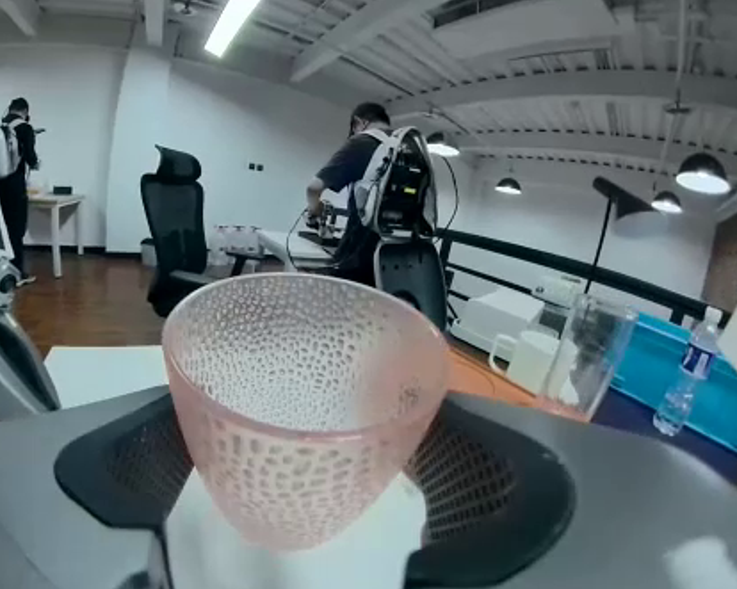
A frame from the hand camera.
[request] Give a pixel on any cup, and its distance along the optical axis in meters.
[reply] (299,408), 0.1 meters
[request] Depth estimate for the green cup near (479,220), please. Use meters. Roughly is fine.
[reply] This photo doesn't show any green cup.
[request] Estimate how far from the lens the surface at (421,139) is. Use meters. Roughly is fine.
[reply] 1.0 meters.
